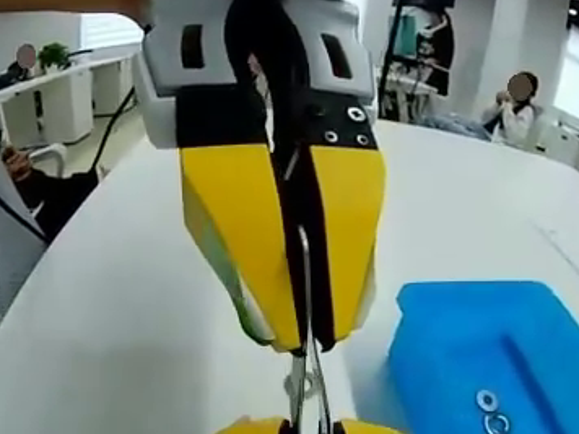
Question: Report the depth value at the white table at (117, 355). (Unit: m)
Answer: 0.176 m.

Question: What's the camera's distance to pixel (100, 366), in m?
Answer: 0.167 m.

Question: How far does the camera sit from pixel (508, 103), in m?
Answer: 1.909 m.

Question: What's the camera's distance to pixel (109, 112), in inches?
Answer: 143.1 in.

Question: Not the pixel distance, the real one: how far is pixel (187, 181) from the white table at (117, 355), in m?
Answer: 0.158 m.

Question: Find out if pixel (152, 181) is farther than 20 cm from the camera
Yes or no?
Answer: Yes.

